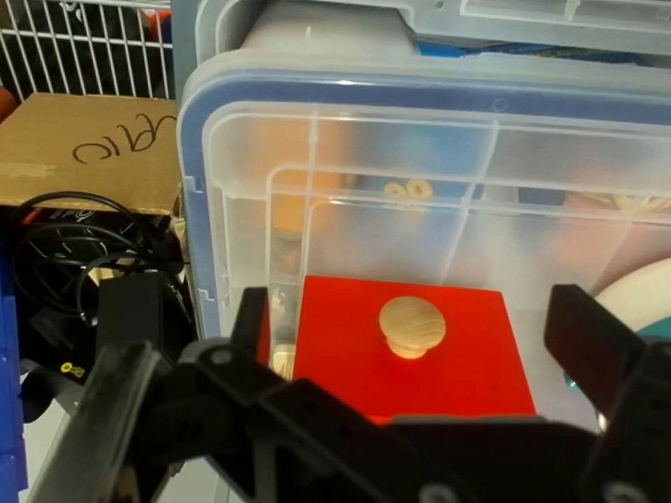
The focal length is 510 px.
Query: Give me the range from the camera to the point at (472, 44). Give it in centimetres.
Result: That's 28.1 centimetres.
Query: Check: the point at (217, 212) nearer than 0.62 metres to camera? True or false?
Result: True
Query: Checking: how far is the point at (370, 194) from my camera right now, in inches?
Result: 10.6 inches or so.
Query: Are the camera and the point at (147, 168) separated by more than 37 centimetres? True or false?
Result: True
